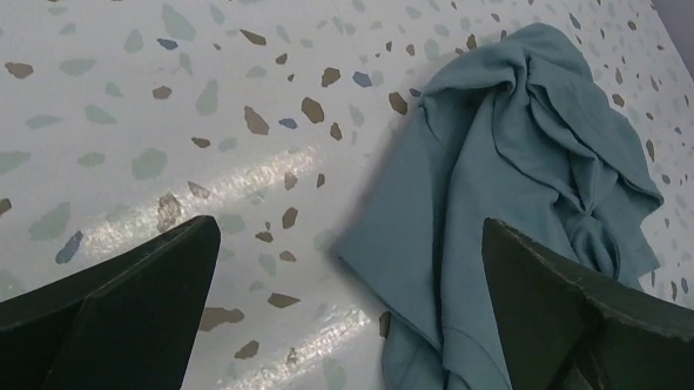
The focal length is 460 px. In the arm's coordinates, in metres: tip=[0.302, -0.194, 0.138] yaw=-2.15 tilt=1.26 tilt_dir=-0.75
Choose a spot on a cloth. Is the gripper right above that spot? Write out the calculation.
Cloth: at (513, 139)
Where the gripper would land: (248, 270)
Offset right in the picture: about 0.182 m
Offset up in the picture: about 0.104 m
Picture right, in the arm's axes = (cos(yaw), sin(yaw)) = (cos(-2.15), sin(-2.15)) = (-0.547, -0.837)
Picture up, in the arm's axes = (-sin(yaw), cos(yaw)) = (0.837, -0.547)
Move = offset right * picture right + offset up * picture up = 0.182 * (-0.547, -0.837) + 0.104 * (0.837, -0.547) = (-0.013, -0.209) m
New position = tip + move = (0.302, -0.194) + (-0.013, -0.209) = (0.289, -0.403) m
Length of the move = sqrt((-0.013)^2 + (-0.209)^2) = 0.209 m
Lined up (within 0.02 m)? 0.209 >= 0.02, so no
